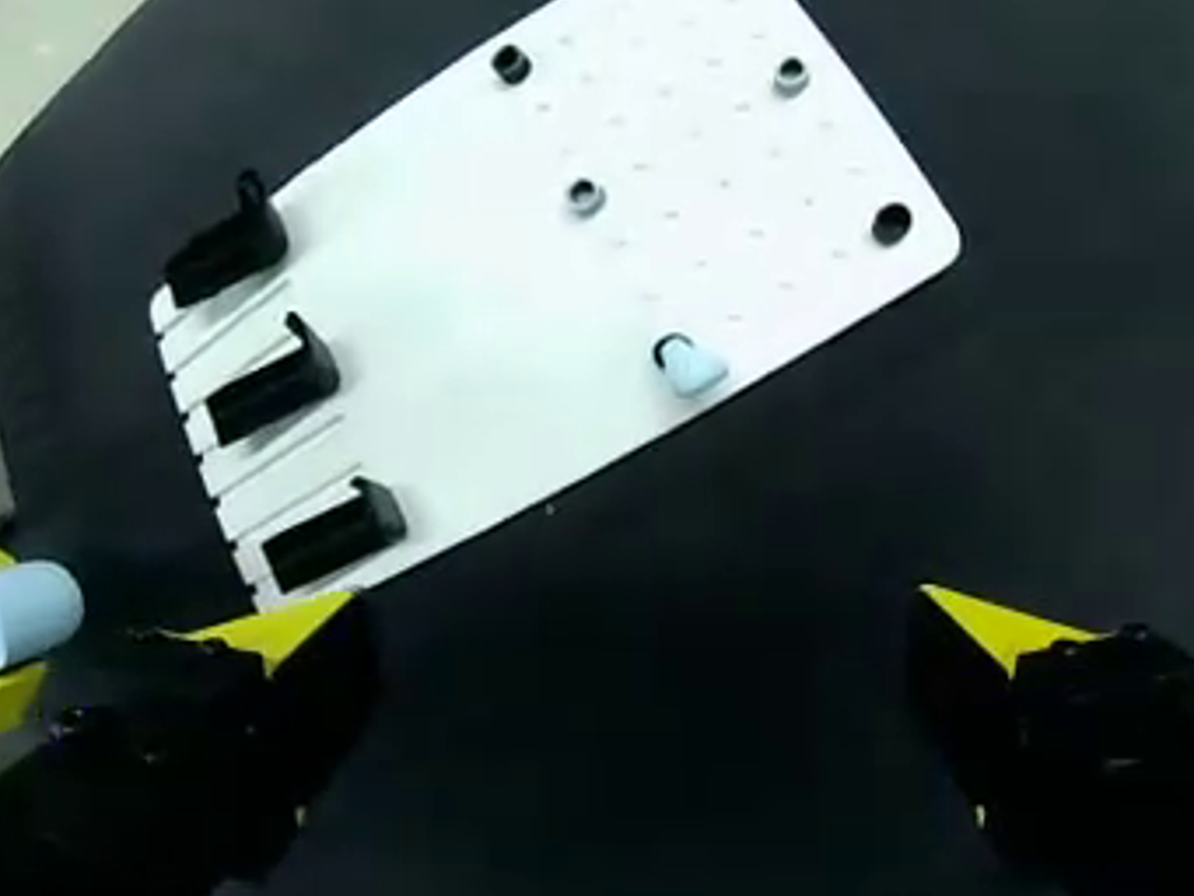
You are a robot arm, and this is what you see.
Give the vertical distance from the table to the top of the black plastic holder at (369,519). It reaches 3.4 centimeters.
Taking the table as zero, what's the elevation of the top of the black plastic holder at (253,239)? Its top is 4.0 centimeters up.
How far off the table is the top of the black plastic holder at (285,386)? Its top is 3.0 centimeters up.
